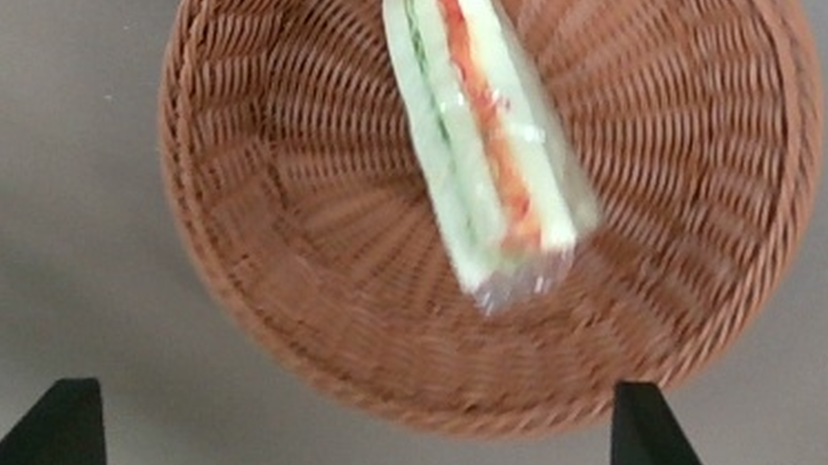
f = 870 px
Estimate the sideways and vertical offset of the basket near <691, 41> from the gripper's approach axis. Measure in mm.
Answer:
Right 137 millimeters; up 46 millimeters
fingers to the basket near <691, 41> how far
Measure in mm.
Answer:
Approximately 290 millimeters
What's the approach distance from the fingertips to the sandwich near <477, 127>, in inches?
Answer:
Approximately 7.0 inches
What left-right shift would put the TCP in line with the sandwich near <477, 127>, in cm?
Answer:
Right 3.2 centimeters
